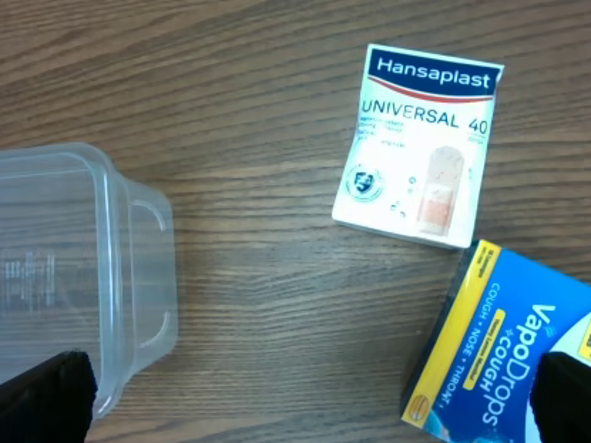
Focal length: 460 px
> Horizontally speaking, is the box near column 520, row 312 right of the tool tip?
yes
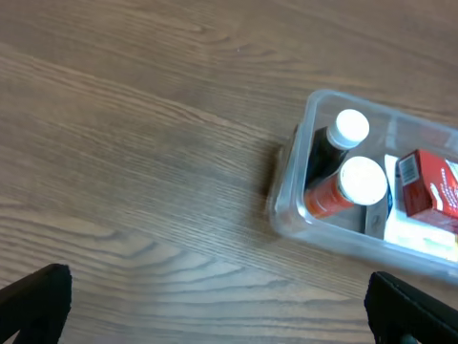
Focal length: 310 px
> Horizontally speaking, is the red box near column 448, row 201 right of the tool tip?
yes
